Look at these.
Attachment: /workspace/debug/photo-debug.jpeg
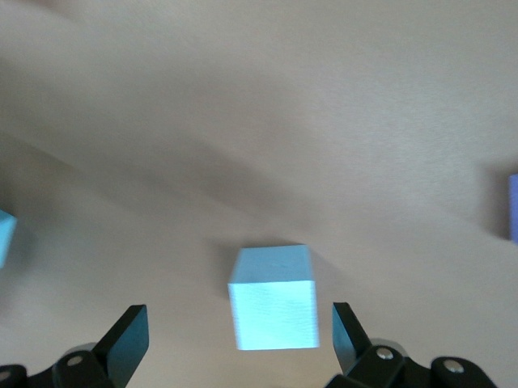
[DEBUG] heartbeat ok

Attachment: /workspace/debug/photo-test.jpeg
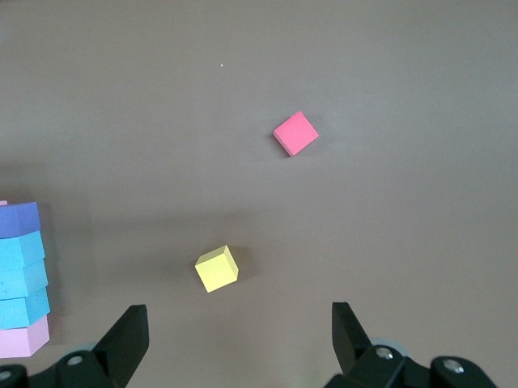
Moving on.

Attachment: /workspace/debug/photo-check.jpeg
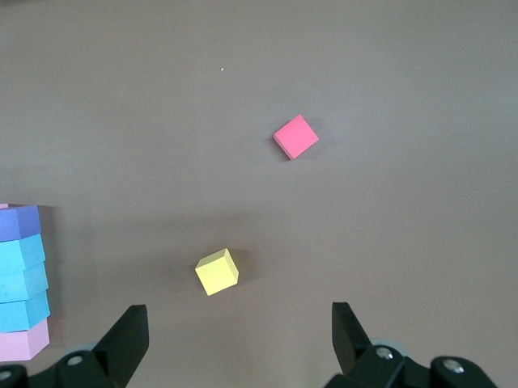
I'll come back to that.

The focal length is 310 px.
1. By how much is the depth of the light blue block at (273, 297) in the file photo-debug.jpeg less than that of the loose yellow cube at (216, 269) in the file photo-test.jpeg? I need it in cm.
36.3 centimeters
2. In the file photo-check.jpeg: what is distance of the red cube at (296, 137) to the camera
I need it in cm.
57.8 centimeters
